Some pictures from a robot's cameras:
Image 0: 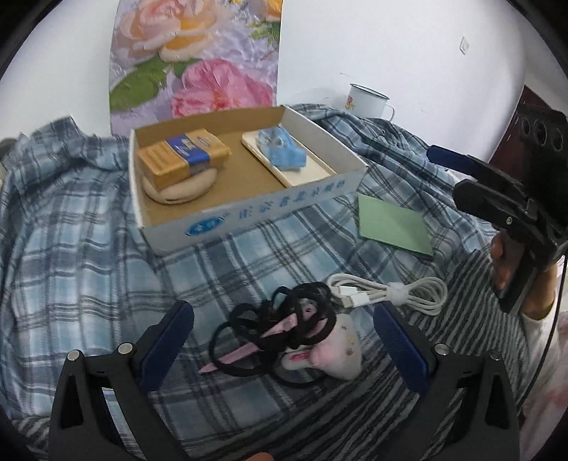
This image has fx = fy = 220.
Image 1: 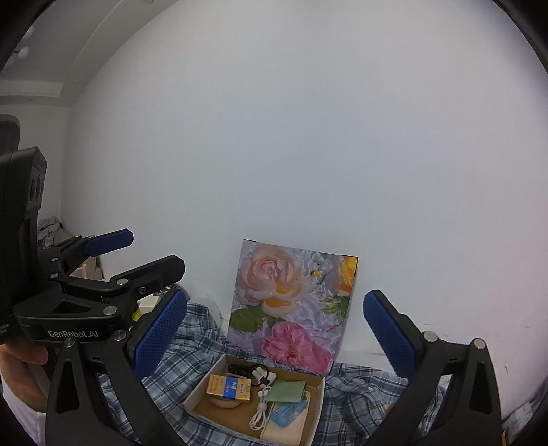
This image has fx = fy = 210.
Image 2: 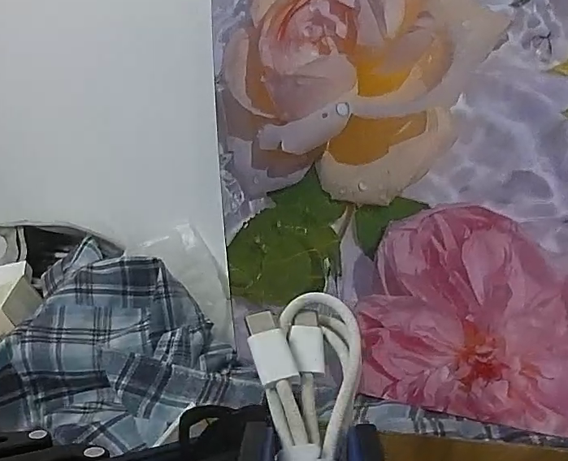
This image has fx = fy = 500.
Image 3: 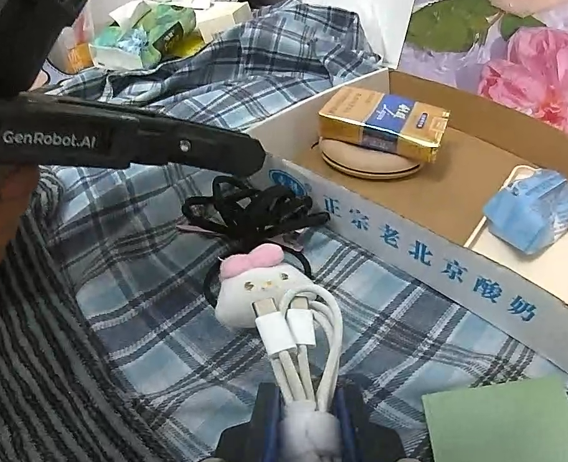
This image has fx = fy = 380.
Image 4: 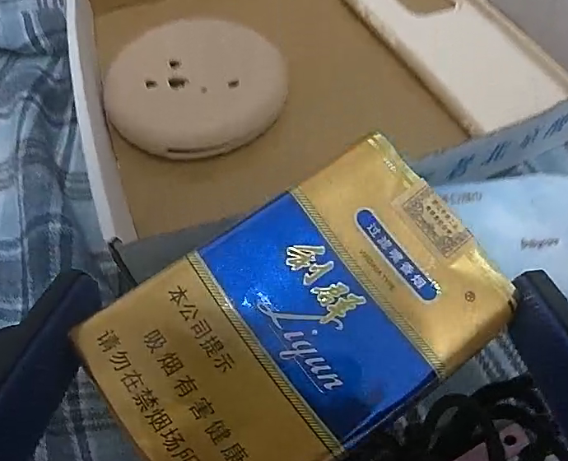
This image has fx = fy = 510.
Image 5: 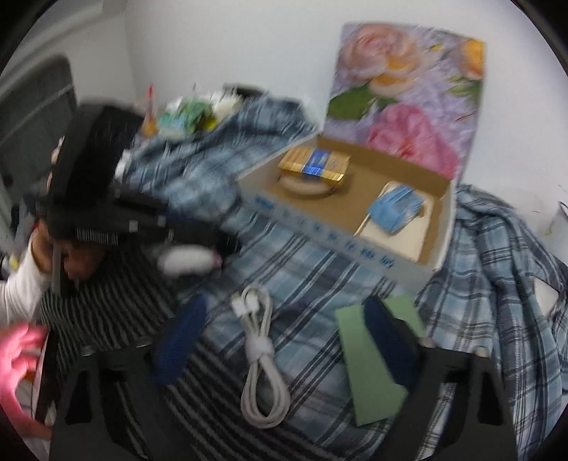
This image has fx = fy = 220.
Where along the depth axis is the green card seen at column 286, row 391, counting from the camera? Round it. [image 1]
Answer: Maybe 33 cm.
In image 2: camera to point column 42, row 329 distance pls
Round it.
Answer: It's 37 cm away.
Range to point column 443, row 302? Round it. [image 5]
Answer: 16 cm.
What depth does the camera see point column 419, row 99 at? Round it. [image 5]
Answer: It's roughly 26 cm from the lens.
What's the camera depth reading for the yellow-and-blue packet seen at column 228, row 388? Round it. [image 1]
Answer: Somewhere near 33 cm.
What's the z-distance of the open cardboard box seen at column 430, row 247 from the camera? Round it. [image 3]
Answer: Estimated at 17 cm.
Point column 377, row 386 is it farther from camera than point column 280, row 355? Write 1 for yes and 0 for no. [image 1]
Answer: 0
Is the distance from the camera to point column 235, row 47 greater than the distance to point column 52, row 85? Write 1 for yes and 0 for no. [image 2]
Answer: 0
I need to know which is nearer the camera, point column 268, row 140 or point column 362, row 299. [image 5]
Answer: Looks like point column 362, row 299.
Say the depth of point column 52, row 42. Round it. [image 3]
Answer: The camera is 15 cm from point column 52, row 42.
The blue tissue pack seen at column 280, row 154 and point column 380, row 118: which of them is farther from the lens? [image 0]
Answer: Point column 380, row 118 is the farther one.
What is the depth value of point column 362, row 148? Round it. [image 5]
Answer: Looks like 31 cm.
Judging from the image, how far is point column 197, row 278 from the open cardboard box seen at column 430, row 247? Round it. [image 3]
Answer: Around 12 cm, point to point.
